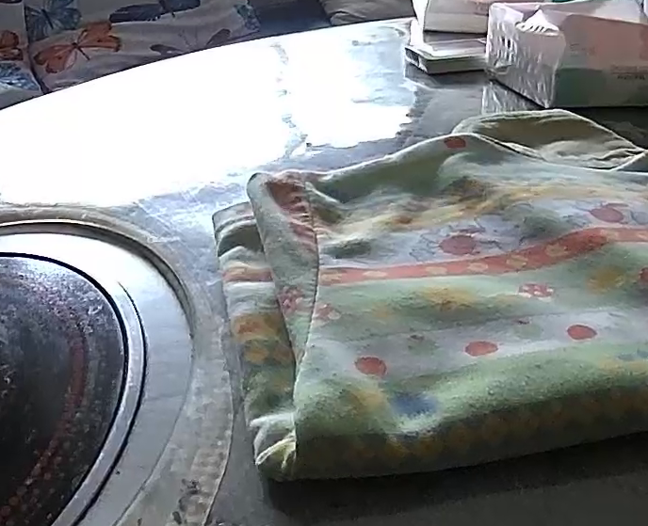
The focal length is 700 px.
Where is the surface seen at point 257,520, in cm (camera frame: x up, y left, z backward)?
(-7.2, 1.9, -18.7)

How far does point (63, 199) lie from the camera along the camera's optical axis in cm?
36.9

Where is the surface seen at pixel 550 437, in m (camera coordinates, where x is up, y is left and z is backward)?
(-0.049, -0.067, -0.194)

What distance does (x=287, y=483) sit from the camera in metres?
0.197

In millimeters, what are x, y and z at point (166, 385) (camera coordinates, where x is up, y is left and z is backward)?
(-42, 56, -243)

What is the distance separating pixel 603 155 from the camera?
0.343 meters

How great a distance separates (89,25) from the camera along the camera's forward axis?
171.5 cm

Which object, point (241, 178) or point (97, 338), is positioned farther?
point (241, 178)

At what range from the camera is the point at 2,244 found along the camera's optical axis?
341 mm

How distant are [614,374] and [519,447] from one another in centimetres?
3.8

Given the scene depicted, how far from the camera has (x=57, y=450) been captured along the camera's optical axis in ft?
0.717

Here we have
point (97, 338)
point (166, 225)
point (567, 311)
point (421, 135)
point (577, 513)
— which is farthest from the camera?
point (421, 135)

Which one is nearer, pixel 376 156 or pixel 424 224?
pixel 424 224

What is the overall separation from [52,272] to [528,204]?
0.213 m

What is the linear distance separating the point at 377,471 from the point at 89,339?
13.8cm

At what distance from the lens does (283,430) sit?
8.01 inches

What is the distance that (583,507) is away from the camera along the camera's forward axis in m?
0.184

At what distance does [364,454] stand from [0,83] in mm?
1678

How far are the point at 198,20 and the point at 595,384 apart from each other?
1.811m

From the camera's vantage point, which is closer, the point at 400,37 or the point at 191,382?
the point at 191,382

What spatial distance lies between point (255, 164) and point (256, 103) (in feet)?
0.331

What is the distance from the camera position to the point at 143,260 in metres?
0.314

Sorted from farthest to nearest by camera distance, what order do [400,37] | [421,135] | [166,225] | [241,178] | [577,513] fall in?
[400,37], [421,135], [241,178], [166,225], [577,513]
